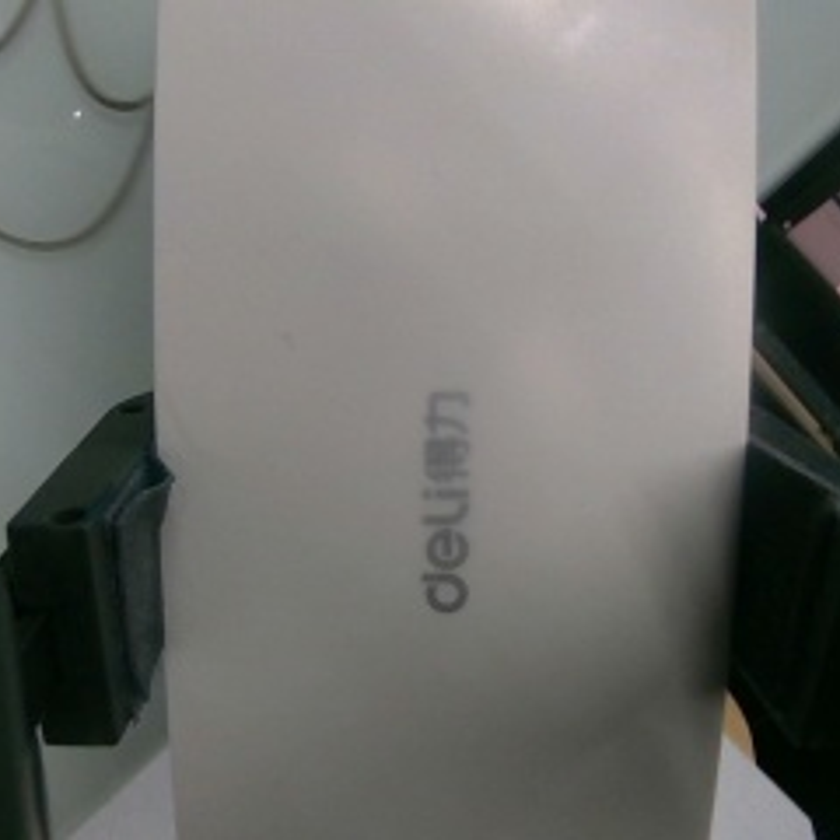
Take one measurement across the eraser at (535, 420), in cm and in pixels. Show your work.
True size ~ 6.4 cm
Endpoints: (159, 420), (747, 420)
Apparent size = 747 - 159 = 588 px
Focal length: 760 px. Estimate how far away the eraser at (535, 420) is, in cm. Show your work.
Distance from the camera = focal length * true size / apparent size = 760 * 6.4 / 588 = 8.3 cm
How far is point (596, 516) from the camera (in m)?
0.083
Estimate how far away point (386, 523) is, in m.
0.084
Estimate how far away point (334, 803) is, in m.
0.087
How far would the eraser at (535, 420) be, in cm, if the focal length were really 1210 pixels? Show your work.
Distance from the camera = focal length * true size / apparent size = 1210 * 6.4 / 588 = 13.2 cm
